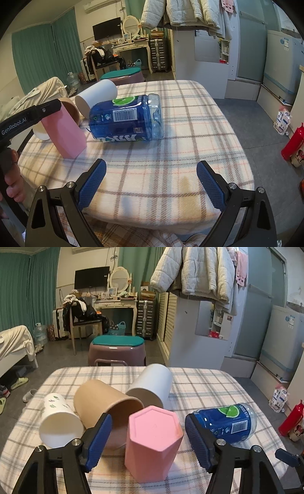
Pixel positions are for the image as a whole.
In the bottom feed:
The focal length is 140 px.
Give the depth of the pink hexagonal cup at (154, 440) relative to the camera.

Looks like 4.0 inches.

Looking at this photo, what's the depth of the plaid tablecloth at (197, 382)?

About 14.2 inches.

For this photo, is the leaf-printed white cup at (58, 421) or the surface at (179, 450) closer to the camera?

The leaf-printed white cup at (58, 421), it seems.

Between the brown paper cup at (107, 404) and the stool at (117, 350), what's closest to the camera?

The brown paper cup is closer to the camera.

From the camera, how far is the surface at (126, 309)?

Close to 87.4 inches.

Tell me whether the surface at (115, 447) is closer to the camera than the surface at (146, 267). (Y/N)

Y

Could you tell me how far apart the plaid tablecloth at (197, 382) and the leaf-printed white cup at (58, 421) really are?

Close to 13.3 inches.

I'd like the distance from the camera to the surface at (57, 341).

That's 85.4 inches.

